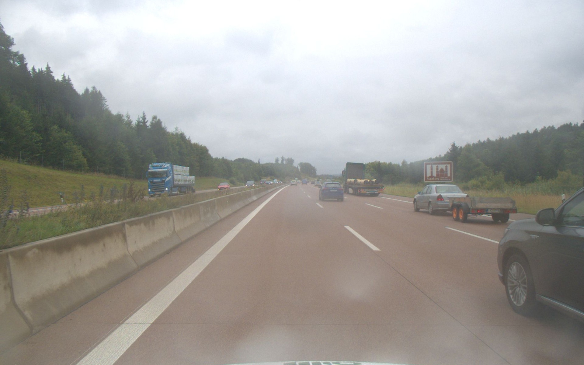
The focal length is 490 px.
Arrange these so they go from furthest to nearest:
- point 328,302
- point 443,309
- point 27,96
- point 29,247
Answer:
point 27,96, point 328,302, point 443,309, point 29,247

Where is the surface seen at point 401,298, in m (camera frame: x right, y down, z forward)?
(1.39, 1.50, 6.48)

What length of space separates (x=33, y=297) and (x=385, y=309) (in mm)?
3943

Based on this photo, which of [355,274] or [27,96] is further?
[27,96]

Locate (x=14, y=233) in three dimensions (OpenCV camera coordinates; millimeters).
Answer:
(-3298, 605, 5736)

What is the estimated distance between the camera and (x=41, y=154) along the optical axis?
73.4 metres

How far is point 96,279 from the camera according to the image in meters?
6.62

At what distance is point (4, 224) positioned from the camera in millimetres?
5087

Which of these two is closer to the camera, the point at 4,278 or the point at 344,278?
the point at 4,278

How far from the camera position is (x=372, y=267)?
29.1 feet

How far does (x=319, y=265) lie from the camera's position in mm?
8953

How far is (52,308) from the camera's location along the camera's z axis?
5.26 m

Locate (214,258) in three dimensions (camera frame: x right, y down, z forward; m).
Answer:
(-1.65, 1.49, 9.80)

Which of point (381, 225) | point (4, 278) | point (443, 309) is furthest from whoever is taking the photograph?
point (381, 225)

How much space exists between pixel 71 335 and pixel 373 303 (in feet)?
11.5

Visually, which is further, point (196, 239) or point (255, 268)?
point (196, 239)

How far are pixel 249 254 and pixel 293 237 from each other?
343 cm

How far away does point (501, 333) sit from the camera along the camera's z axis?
502cm

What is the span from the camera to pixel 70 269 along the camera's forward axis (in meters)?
6.05

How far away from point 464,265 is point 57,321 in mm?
6933

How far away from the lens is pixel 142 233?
9.12 meters

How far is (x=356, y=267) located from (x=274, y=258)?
1.82 meters

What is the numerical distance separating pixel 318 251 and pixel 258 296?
14.2 ft
